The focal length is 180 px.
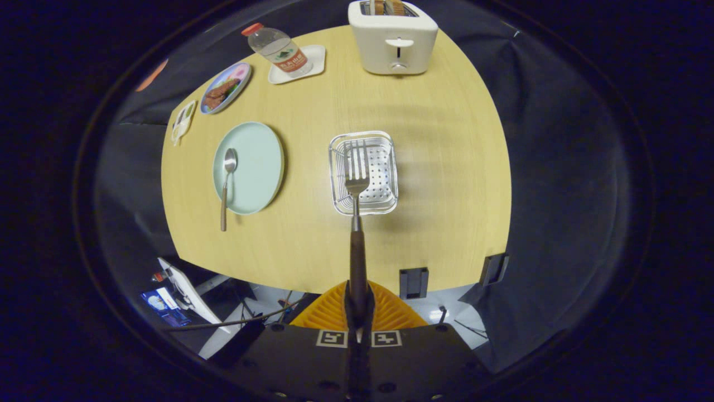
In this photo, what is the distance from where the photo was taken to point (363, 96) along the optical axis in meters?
0.270

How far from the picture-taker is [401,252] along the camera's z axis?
295mm

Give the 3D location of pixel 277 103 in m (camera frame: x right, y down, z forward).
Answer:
(-0.179, -0.246, 0.289)

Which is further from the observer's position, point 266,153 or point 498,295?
point 498,295

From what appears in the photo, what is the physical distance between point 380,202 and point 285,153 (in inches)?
8.02

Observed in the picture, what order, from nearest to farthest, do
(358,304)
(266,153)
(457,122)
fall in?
(358,304) < (457,122) < (266,153)

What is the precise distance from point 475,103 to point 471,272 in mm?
386

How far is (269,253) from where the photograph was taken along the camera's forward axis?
340 mm

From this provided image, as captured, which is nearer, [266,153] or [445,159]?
[445,159]

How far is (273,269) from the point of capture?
34.7cm

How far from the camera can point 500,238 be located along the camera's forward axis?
10.54 inches

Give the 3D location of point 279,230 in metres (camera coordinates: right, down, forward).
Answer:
(-0.163, 0.059, 0.326)

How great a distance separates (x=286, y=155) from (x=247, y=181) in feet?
0.364

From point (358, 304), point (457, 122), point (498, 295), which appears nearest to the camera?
point (358, 304)

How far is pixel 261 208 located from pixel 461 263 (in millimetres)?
393

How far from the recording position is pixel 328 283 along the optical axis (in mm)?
332

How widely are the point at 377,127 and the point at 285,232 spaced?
0.278 m

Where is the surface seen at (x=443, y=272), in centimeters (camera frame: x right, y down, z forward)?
(15.2, 14.7, 29.0)

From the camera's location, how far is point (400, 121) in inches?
10.61

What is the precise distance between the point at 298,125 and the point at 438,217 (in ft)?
1.033

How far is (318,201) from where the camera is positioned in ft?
1.006

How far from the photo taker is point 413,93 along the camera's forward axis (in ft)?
0.842

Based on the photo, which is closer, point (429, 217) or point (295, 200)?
point (429, 217)
